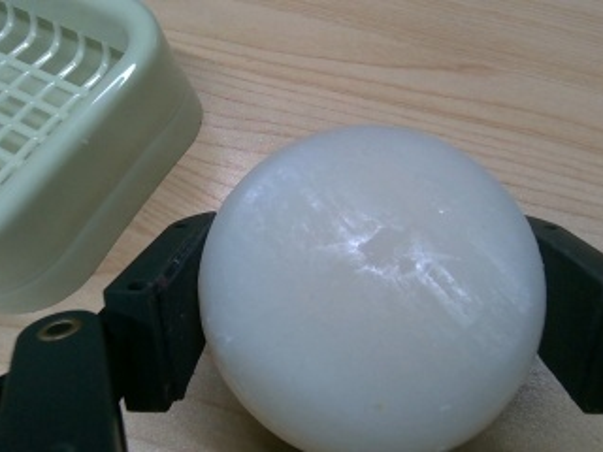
the round soap at <370, 283> depth from viewpoint ... 65 mm
depth to point <358, 405> ... 60 mm
measured depth of point <374, 247> ... 67 mm
the round soap at <370, 283> to point <325, 422> straight line ... 22 mm
point <325, 422> camera depth ... 61 mm
distance from camera to point <206, 70> ... 143 mm
point <16, 78> camera depth ... 125 mm
